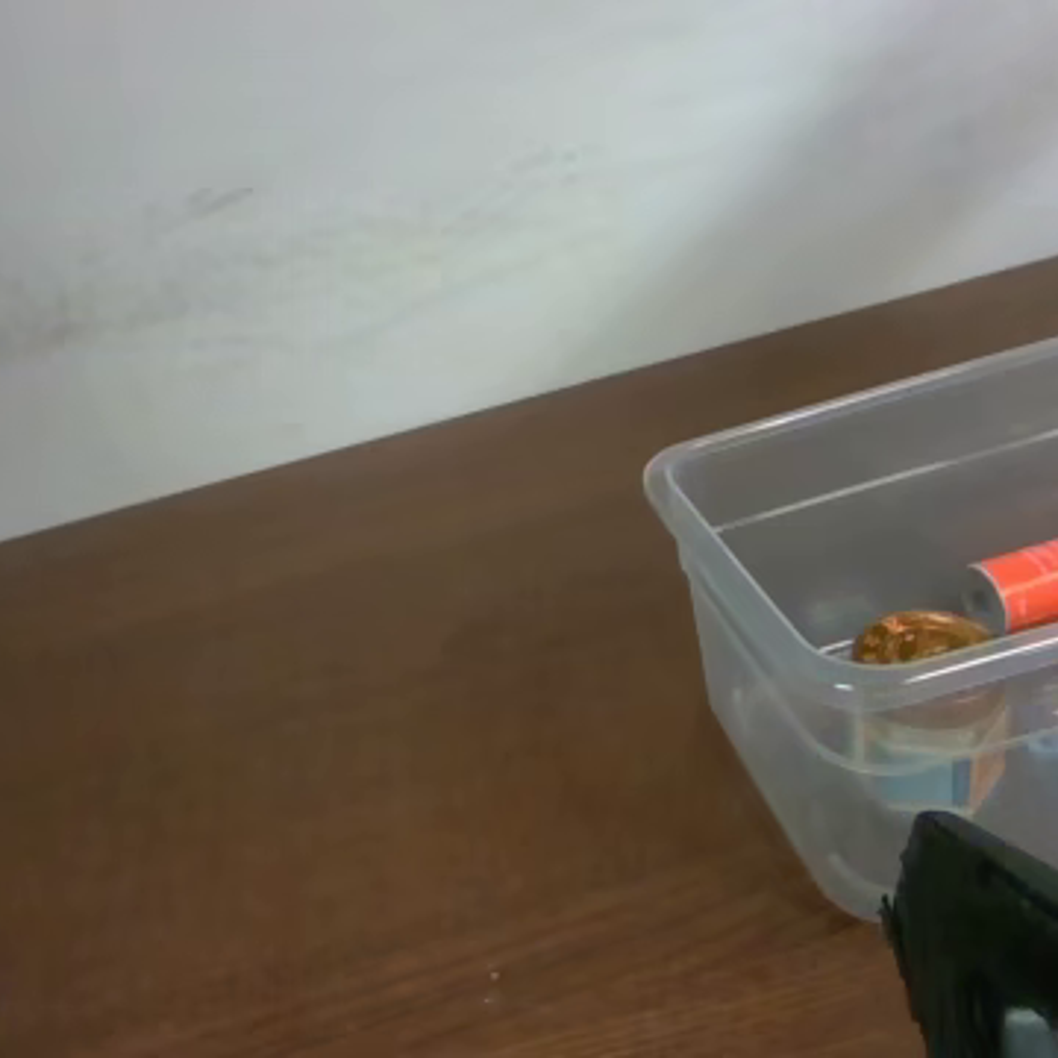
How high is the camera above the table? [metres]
0.249m
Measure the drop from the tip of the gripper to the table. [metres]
0.174m
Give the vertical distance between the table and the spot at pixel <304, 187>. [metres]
0.161m
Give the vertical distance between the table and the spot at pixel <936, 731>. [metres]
0.075m
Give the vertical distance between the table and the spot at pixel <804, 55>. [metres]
0.162m
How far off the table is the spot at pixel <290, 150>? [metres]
0.183m
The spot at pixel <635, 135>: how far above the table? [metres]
0.142m
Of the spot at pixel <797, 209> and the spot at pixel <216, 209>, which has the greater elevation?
the spot at pixel <216, 209>
